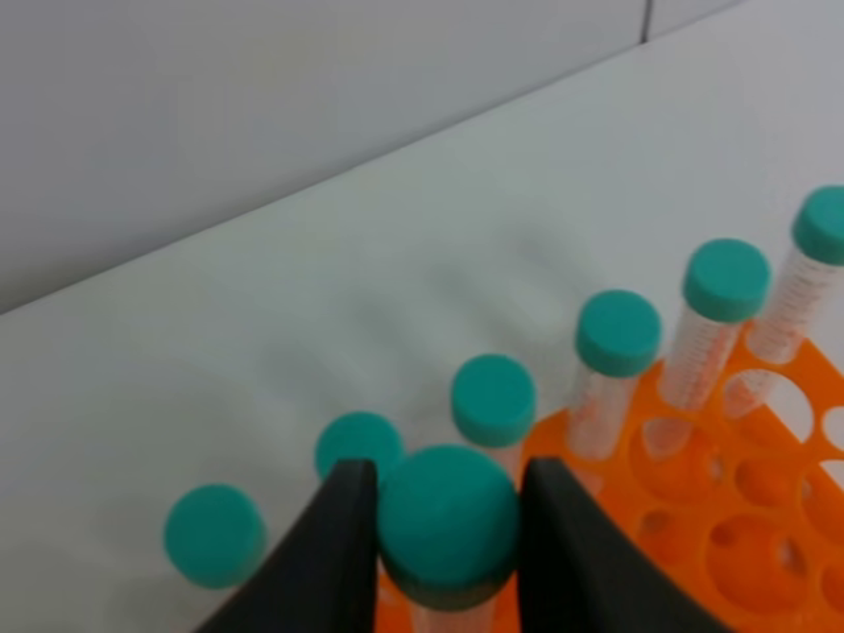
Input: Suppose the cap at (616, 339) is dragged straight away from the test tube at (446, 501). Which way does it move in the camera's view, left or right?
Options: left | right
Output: right
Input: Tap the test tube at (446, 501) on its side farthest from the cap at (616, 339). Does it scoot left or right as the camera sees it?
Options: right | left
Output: right
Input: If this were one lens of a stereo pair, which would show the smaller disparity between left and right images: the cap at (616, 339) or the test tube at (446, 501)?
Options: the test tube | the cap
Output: the cap
